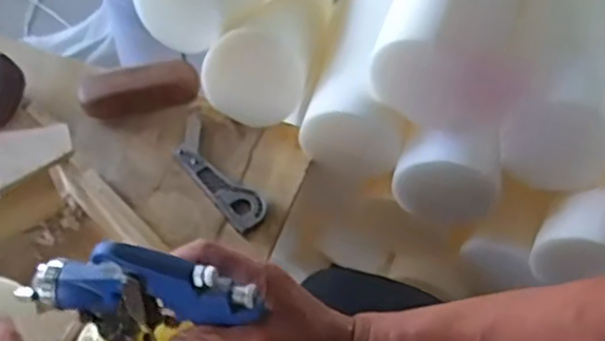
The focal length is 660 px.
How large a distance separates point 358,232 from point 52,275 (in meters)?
0.60

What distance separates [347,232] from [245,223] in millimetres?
239

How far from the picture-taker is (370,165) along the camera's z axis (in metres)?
0.86

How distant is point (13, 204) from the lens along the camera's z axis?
78.5 centimetres

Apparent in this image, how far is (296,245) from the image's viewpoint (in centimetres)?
108.8

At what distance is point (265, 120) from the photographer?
87.5cm

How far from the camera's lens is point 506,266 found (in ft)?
2.89

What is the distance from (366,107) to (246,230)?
0.21m

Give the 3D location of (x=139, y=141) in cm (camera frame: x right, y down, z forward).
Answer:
(-21.2, -3.7, 87.7)

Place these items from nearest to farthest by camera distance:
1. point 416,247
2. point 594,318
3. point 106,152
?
point 594,318 → point 106,152 → point 416,247

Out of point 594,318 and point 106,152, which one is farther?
point 106,152

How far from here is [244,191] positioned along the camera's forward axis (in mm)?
831

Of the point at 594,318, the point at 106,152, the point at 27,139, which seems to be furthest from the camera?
the point at 106,152

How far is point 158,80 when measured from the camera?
2.921 feet

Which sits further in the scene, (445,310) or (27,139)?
(27,139)

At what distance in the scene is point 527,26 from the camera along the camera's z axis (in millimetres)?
1176

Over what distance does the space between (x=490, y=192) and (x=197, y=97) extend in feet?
1.36

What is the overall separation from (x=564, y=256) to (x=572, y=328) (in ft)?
1.12

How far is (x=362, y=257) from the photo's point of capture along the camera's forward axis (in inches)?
40.89

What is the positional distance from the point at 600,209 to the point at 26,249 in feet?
2.15

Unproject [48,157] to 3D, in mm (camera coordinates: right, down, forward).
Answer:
(-284, -14, 756)

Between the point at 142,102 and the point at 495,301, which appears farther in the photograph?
the point at 142,102

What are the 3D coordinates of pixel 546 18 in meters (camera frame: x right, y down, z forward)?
(0.441, -0.275, 1.177)
